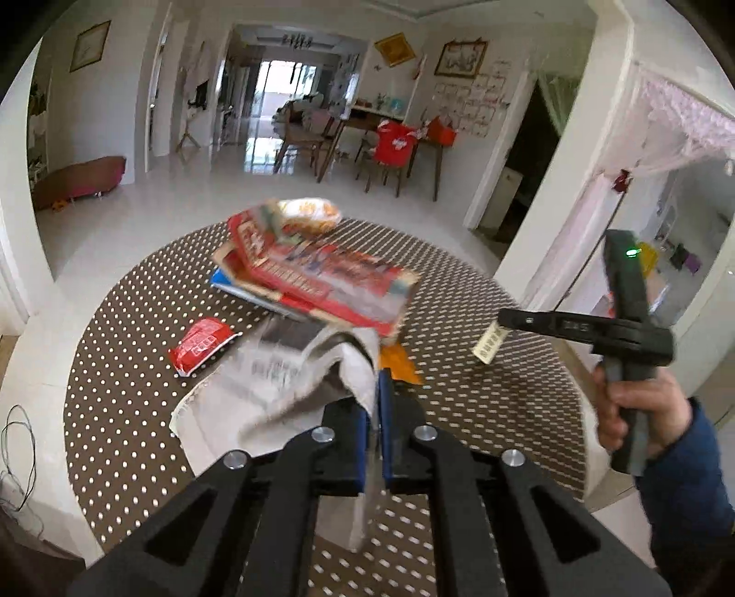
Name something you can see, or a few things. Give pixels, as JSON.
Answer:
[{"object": "dotted counter", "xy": [483, 413]}, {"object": "small paper tag", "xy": [490, 342]}, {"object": "crumpled grey paper", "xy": [294, 381]}, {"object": "red flattened carton", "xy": [322, 280]}]

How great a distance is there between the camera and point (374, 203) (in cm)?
264.2

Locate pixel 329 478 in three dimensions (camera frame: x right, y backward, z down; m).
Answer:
(-0.010, -0.062, 0.043)

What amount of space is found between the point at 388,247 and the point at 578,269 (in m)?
2.077

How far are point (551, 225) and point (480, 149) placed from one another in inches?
63.07

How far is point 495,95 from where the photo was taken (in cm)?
230.6

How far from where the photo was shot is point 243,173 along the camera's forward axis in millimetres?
2492

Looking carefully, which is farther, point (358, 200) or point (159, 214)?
point (358, 200)

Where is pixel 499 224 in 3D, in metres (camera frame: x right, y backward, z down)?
(1.594, -3.146, -1.020)

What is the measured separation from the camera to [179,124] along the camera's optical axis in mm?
2693

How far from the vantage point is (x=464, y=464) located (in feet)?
0.202

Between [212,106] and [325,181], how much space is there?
7.751 feet

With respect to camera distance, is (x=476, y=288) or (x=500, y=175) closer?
(x=476, y=288)

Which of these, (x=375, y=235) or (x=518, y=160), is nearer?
(x=375, y=235)

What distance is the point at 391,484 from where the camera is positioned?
0.065m

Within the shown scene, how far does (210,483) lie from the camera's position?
2.03 inches

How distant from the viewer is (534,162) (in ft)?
7.916

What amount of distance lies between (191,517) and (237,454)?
0.024 m
